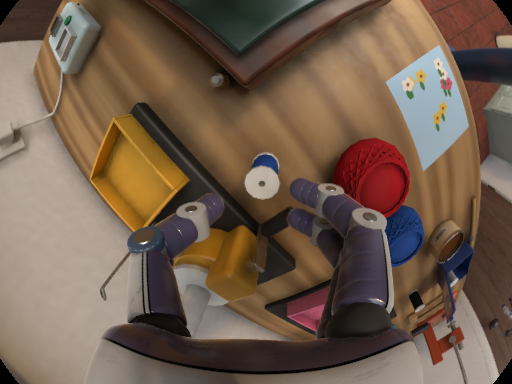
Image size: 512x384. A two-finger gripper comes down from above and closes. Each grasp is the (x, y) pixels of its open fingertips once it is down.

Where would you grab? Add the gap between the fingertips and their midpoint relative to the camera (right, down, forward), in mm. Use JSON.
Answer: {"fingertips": [[213, 97], [229, 65]], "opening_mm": 37, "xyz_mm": [-35, -112, 161]}

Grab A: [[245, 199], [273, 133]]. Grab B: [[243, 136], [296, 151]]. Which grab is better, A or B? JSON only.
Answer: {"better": "A", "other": "slips"}

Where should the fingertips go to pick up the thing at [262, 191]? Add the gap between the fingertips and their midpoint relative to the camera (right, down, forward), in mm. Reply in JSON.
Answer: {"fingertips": [[239, 166], [289, 176]], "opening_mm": 52, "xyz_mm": [9, -20, 182]}

